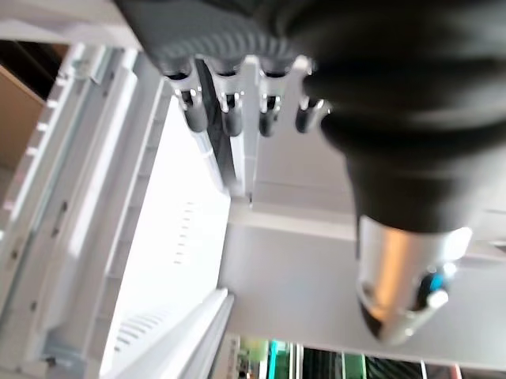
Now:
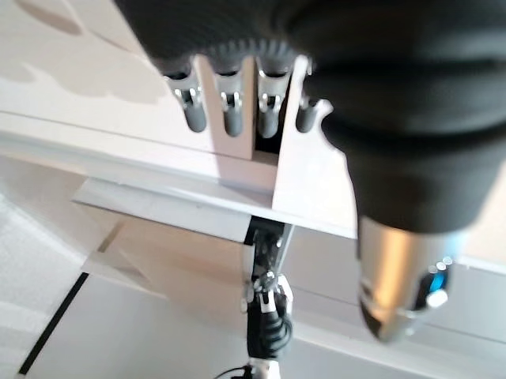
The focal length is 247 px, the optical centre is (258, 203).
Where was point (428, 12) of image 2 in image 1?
on the gripper
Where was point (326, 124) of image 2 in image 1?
on the gripper
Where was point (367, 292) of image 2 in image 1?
on the gripper
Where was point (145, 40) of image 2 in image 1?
on the gripper
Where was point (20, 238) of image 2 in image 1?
out of view
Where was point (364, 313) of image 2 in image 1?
on the gripper
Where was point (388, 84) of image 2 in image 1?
on the gripper
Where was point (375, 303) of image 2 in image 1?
on the gripper
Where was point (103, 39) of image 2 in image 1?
out of view
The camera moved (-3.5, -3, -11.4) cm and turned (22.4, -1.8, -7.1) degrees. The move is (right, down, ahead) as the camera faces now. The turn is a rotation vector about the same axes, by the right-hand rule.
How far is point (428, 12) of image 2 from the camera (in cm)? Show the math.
In image 1: it moves with the camera, so can't triangulate
Depth by eye ≈ 3.8 cm
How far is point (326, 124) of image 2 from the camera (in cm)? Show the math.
In image 1: it moves with the camera, so can't triangulate
Depth by eye ≈ 6.6 cm
